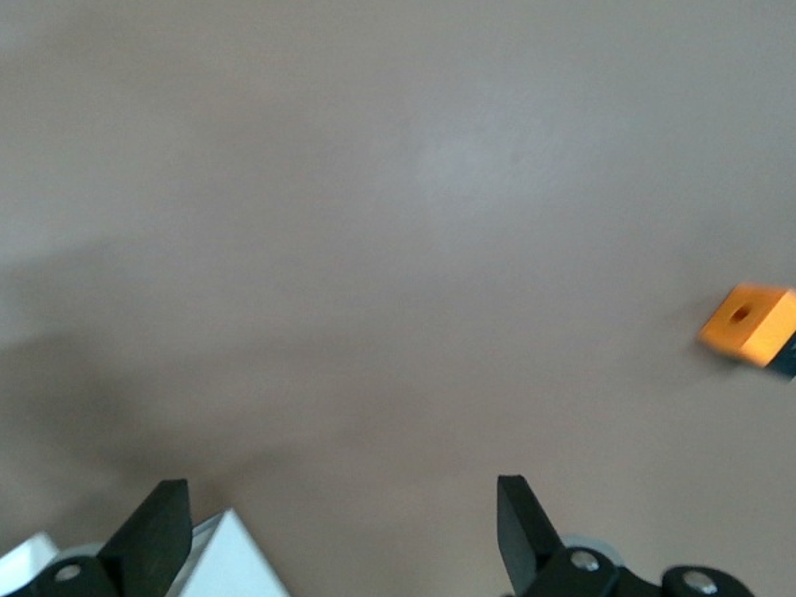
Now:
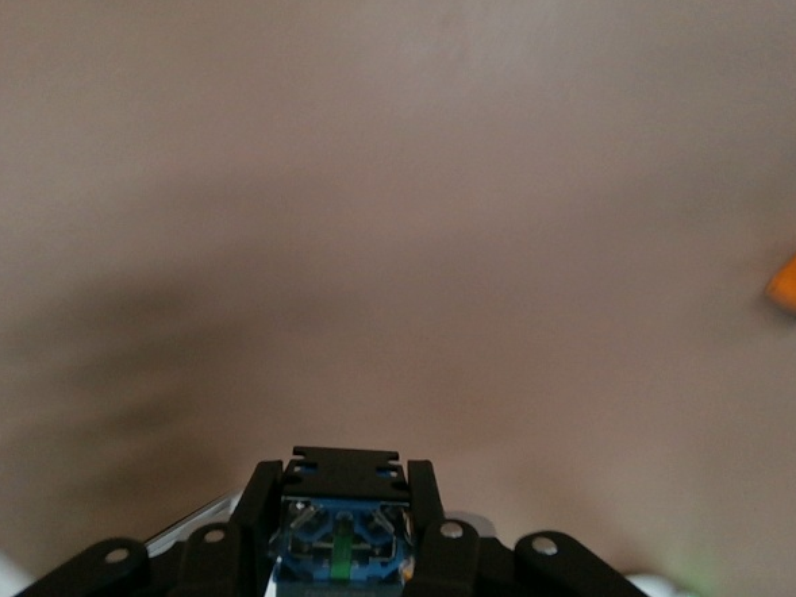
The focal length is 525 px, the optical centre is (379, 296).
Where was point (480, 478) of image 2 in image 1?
[439, 521]
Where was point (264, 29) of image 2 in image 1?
[269, 134]
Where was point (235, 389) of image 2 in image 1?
[225, 415]
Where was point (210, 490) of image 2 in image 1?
[195, 512]
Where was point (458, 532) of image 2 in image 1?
on the gripper
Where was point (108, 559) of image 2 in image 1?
on the gripper
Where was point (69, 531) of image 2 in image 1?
[69, 542]
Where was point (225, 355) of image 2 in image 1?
[219, 384]
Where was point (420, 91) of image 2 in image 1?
[383, 179]
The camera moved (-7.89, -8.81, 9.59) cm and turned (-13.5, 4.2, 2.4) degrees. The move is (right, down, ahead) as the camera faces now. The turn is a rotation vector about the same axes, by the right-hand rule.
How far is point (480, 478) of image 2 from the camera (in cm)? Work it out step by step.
In image 1: (439, 521)
Lens distortion: small
Without the rotation = (439, 521) rotated by (13.5, -4.2, -2.4) degrees = (404, 383)
Parallax in y = 383 - 478 = -95 px
Pixels from centre = 383 - 296 = 87 px
Depth = (focal length * move down - pixels from centre * move ahead) / parallax = (525 * (-8.81) - 87 * 9.59) / (-95) = (-4625.25 - 834.33) / (-95) = -5459.58 / (-95) = 57.5 cm
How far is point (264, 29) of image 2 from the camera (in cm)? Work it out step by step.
In image 1: (269, 134)
Lens distortion: small
Without the rotation = (269, 134) rotated by (13.5, -4.2, -2.4) degrees = (203, -14)
Parallax in x = 203 - 264 = -61 px
Pixels from centre = 203 - 379 = -176 px
Depth = (focal length * move right - pixels from centre * move ahead) / parallax = (525 * (-7.89) - (-176) * 9.59) / (-61) = (-4142.25 - (-1687.84)) / (-61) = -2454.41 / (-61) = 40.2 cm
